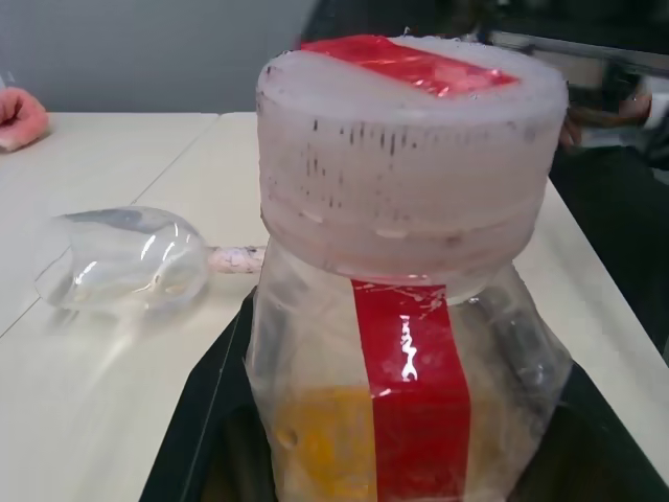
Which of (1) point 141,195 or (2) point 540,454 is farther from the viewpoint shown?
(1) point 141,195

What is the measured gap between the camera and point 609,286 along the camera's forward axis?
0.935 ft

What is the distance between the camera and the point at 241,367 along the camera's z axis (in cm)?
6.6

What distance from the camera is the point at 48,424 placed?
0.697 ft

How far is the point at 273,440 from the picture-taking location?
2.44 inches

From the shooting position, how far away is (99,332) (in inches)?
10.35

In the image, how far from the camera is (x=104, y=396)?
0.225m

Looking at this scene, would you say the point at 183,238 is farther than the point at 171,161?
No

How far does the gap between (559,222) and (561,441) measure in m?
0.407

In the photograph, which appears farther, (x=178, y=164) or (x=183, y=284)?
(x=178, y=164)

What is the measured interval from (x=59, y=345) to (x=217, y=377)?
0.248 m

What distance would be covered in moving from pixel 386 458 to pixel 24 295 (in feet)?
1.084

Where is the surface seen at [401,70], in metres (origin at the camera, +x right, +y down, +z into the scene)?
(0.010, -0.028, 0.062)

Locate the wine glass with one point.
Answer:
(123,258)

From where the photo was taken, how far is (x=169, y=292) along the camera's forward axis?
264 millimetres

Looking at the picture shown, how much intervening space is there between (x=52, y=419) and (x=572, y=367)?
9.71 inches

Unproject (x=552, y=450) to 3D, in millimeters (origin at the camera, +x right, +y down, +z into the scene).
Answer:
(33, 29, 62)

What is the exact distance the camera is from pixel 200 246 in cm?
26.4
